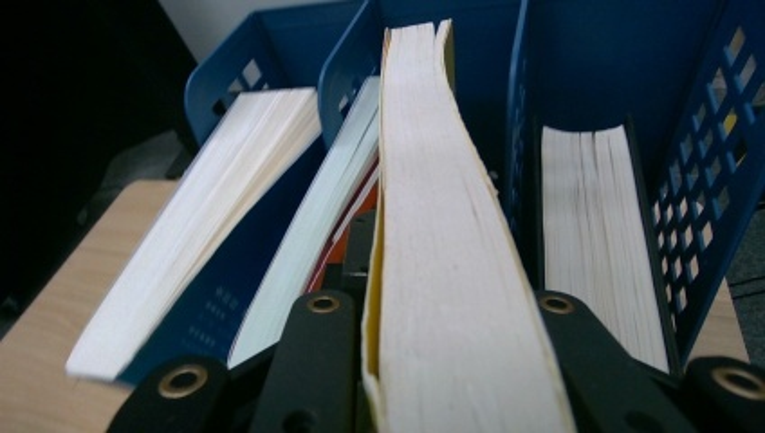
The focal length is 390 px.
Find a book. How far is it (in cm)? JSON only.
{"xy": [598, 271], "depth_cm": 15.4}
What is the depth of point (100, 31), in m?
1.34
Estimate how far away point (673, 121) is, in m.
0.21
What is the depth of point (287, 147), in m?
0.20
